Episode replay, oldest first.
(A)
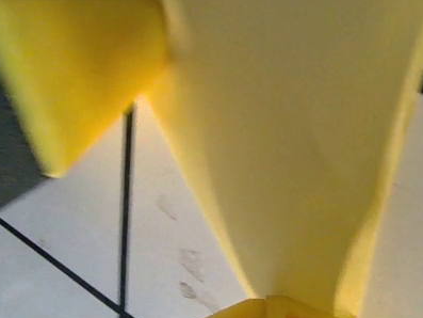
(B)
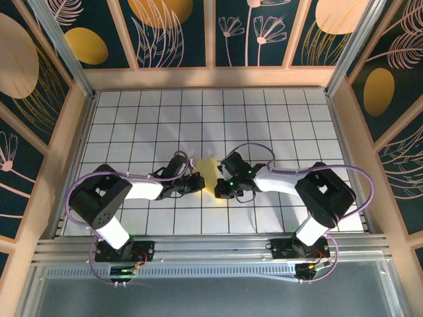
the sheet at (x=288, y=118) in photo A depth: 9 centimetres
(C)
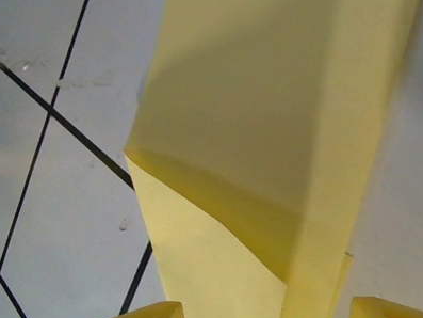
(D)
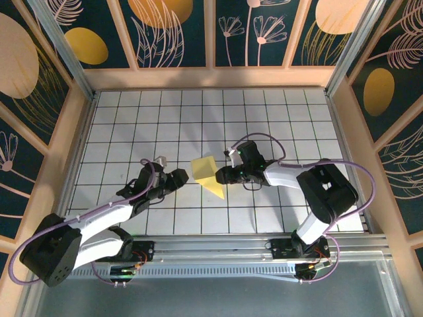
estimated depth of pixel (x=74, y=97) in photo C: 21 centimetres
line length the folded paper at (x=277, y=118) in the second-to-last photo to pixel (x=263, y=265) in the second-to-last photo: 4 centimetres
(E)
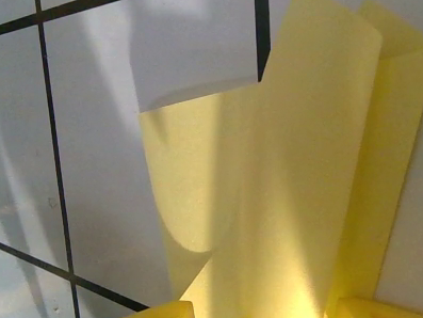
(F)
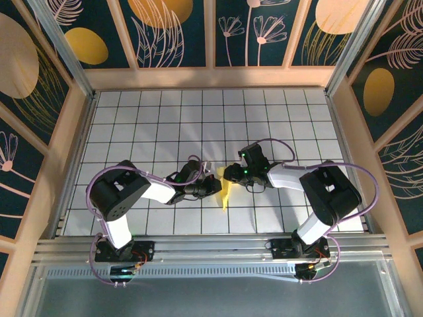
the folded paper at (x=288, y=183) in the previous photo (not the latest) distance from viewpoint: 9 centimetres
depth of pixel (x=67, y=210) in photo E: 17 centimetres
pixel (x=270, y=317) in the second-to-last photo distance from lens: 10 centimetres
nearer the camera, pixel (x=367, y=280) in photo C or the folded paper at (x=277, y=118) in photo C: pixel (x=367, y=280) in photo C
